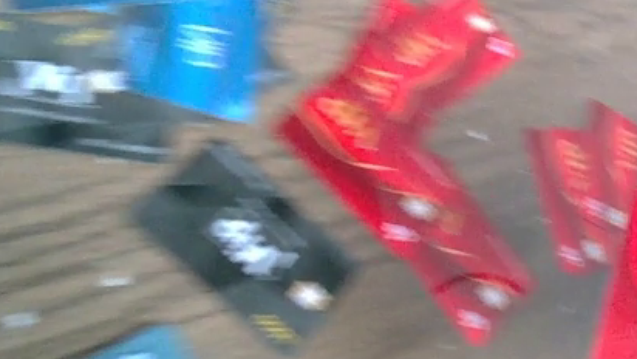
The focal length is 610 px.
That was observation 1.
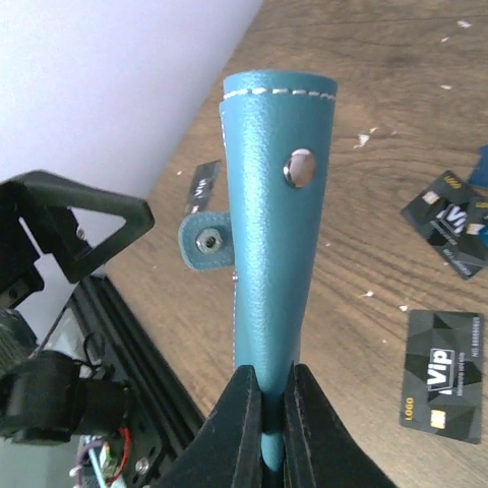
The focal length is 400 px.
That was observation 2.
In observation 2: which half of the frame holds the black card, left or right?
right
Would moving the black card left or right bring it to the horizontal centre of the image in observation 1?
right
